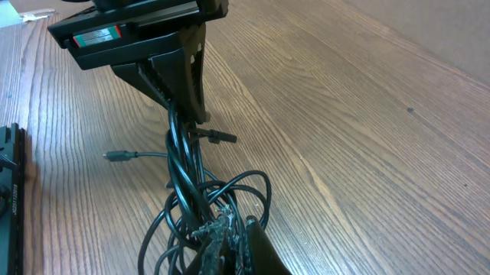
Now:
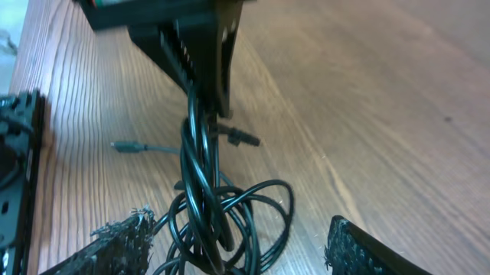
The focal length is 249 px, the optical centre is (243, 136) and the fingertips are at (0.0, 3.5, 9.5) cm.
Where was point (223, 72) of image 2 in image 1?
[195, 87]
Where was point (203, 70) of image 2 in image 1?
[178, 90]
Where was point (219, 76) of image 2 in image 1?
[192, 92]
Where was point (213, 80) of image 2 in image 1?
[187, 96]
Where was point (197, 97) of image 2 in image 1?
[175, 111]
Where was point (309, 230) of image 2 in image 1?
[294, 227]
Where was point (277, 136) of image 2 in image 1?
[256, 142]
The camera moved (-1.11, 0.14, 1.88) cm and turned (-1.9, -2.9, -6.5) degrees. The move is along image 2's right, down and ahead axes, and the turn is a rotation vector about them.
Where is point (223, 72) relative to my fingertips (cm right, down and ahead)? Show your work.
Same point in image 1: (195, 87)
Lens distortion: small
Without the rotation = (195, 87) rotated by (1.9, 2.9, 6.5) degrees = (214, 74)
Disparity in x = 214 − 223 = -9 px, too small to triangulate
Depth ≈ 16.1 cm
Right of the camera = (x − centre x) × depth ÷ focal length = (223 − 243) × 16.1 ÷ 249 = -1.3 cm
Down from the camera = (y − centre y) × depth ÷ focal length = (72 − 136) × 16.1 ÷ 249 = -4.1 cm
Offset = (right, down, depth) − fingertips = (-1.3, -4.1, 16.1) − (0.0, 3.5, 9.5) = (-1.3, -7.6, 6.6) cm
Would closing now pinch that exact spot? no
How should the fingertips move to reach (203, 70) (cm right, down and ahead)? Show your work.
Same point in image 1: (178, 90)
Lens distortion: small
Without the rotation = (178, 90) rotated by (1.9, 2.9, 6.5) degrees = (197, 76)
Disparity in x = 197 − 203 = -6 px, too small to triangulate
Depth ≈ 14.2 cm
Right of the camera = (x − centre x) × depth ÷ focal length = (203 − 243) × 14.2 ÷ 249 = -2.3 cm
Down from the camera = (y − centre y) × depth ÷ focal length = (70 − 136) × 14.2 ÷ 249 = -3.8 cm
Offset = (right, down, depth) − fingertips = (-2.3, -3.8, 14.2) − (0.0, 3.5, 9.5) = (-2.3, -7.3, 4.7) cm
Would closing now pinch that exact spot? no
